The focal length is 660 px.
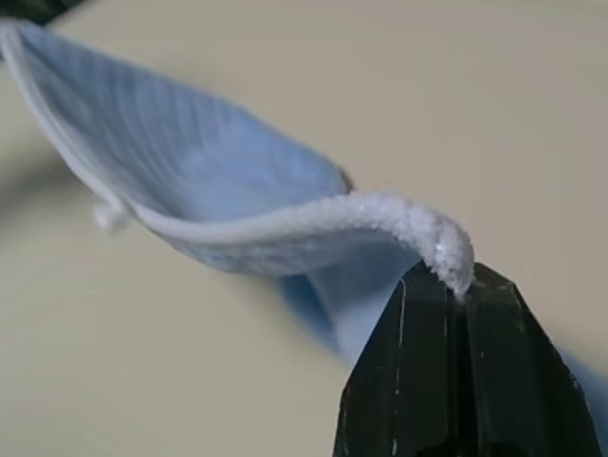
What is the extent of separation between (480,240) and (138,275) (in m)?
0.23

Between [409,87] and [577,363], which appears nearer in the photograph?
[577,363]

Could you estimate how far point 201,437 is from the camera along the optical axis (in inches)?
13.35

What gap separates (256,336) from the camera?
0.38 metres

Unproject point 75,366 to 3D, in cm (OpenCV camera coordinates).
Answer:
(-13.6, 8.3, 41.0)

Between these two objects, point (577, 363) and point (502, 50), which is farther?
point (502, 50)

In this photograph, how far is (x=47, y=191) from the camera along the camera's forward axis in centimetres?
57.7

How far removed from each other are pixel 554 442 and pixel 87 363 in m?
0.37

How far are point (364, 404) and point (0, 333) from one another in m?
0.42

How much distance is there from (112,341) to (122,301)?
3.3 centimetres

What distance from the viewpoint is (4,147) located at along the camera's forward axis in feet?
2.19

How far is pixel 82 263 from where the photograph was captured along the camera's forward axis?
19.09 inches

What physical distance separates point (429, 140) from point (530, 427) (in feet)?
1.28

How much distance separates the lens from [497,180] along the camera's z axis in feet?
1.32

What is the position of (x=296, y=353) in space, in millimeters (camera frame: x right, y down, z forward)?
(-3, 68, 358)

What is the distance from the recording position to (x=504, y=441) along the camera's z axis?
0.08 metres

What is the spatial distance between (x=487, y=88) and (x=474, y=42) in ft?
0.24

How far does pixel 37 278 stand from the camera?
491 mm

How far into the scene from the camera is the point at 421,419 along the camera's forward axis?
84 mm

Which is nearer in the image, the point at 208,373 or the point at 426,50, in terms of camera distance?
the point at 208,373

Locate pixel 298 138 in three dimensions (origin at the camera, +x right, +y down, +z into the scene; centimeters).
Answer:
(-0.3, -6.9, 51.1)
